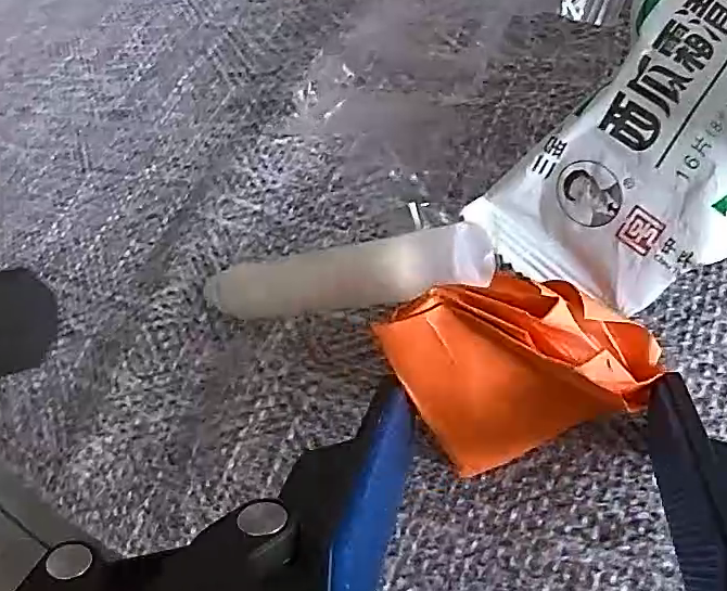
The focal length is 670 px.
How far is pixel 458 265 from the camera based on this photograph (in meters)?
0.129

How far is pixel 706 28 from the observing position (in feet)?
0.390

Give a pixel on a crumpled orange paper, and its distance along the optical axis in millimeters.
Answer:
[522, 359], 114 millimeters

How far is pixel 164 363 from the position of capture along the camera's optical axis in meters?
0.172

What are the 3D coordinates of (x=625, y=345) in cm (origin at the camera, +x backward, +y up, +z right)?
(-11.1, -0.9, 4.6)

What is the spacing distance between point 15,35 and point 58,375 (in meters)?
0.292

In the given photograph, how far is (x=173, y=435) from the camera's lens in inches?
6.27

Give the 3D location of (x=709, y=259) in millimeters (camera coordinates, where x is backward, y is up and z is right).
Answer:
(-119, 6, 68)

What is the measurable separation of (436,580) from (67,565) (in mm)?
71

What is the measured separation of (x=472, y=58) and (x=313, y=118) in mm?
53

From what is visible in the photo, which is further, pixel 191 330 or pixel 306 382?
pixel 191 330

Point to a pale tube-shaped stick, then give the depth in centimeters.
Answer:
[338,272], 14.5 centimeters

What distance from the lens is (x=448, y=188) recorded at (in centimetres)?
17.0

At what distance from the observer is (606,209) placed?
0.426ft

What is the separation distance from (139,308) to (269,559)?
0.123 m

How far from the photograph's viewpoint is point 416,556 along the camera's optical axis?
0.124 m

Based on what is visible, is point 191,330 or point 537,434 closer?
point 537,434

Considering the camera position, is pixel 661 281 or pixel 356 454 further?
pixel 661 281

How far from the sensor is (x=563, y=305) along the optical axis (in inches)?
4.46

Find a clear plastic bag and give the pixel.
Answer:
(462, 28)
